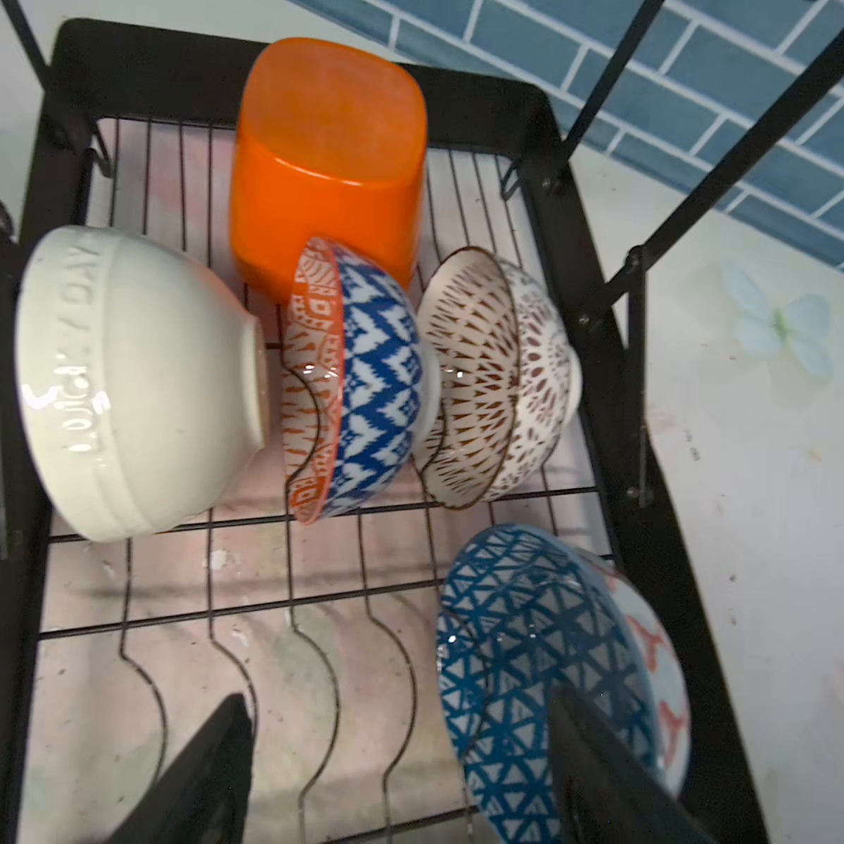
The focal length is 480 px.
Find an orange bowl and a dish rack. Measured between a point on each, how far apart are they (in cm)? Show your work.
Orange bowl: at (329, 153), depth: about 20.5 cm
Dish rack: at (137, 86), depth: about 27.2 cm
Offset across the image: about 14.0 cm
Depth offset = 27.2 - 20.5 = 6.7 cm
Total distance = sqrt(offset across the image^2 + depth offset^2) = sqrt(14.0^2 + 6.7^2) = 15.5 cm
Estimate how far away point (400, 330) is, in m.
0.175
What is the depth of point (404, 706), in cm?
23.3
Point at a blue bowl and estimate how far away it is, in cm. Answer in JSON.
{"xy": [531, 631], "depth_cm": 21.3}
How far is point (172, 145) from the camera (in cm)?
31.2
